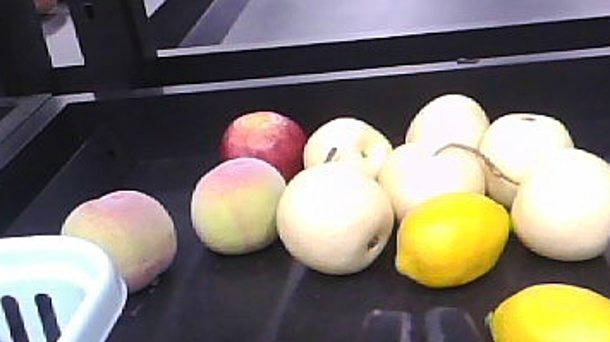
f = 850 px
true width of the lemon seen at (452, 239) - 7.8 cm.
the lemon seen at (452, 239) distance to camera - 58.7 cm.
